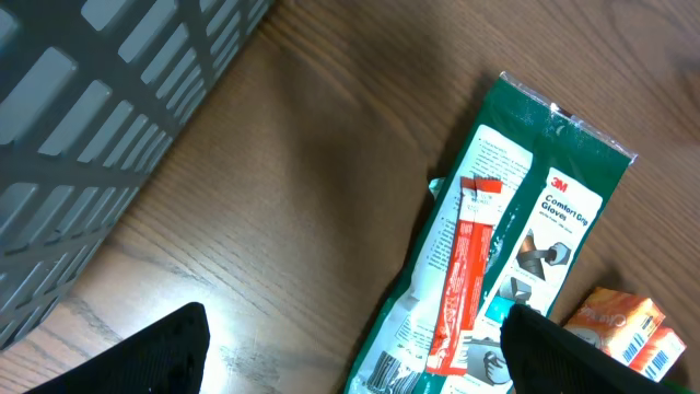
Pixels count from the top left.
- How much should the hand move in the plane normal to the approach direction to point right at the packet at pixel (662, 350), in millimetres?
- 253 millimetres to the right, 166 millimetres down
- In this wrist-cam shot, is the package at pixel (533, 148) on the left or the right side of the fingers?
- right
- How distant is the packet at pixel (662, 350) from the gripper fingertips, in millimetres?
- 330 millimetres
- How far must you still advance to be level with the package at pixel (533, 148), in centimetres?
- 19.5 centimetres
